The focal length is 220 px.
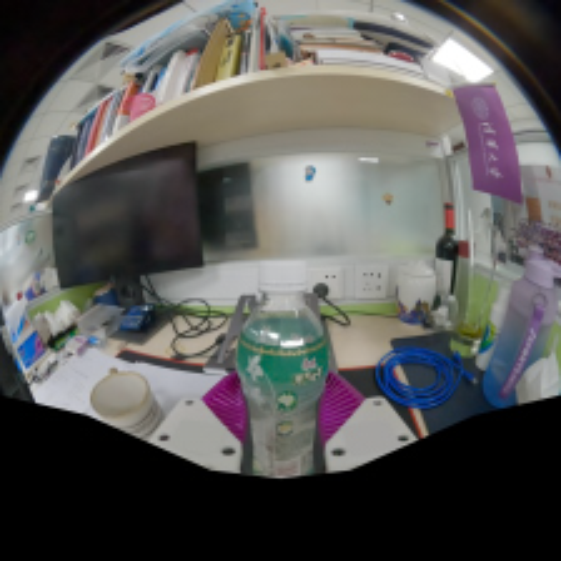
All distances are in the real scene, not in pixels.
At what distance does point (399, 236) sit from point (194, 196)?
514 millimetres

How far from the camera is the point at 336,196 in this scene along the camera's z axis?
0.492 metres

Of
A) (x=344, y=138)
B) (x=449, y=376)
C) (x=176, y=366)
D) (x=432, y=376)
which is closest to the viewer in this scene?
(x=449, y=376)

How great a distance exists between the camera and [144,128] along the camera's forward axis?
0.925ft

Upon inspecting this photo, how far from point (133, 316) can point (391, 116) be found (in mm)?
795

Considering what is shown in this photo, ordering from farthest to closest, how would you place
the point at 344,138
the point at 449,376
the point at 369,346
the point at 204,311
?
the point at 204,311, the point at 344,138, the point at 369,346, the point at 449,376

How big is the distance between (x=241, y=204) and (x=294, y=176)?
0.492 feet

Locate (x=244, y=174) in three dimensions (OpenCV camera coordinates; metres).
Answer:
(-0.094, -0.269, 0.508)

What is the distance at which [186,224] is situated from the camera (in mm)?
478

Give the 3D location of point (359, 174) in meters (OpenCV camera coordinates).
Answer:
(0.190, -0.257, 0.465)

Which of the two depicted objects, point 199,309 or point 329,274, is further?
point 199,309

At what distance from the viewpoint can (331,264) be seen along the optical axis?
1.664 feet

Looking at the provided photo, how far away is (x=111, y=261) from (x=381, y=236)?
71.5cm

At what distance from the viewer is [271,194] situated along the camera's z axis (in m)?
0.514

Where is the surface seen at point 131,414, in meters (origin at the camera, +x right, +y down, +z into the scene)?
(-0.147, 0.133, 0.142)

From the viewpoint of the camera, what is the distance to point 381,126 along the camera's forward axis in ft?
1.247

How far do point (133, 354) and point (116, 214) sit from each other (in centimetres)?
35.4

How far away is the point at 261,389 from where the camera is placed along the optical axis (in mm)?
100

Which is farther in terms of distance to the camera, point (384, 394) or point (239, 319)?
point (239, 319)

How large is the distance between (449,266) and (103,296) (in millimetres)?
967

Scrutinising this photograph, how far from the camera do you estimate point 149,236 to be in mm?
467

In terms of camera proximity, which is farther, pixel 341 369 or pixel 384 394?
pixel 341 369

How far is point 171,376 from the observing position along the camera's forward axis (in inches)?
12.91
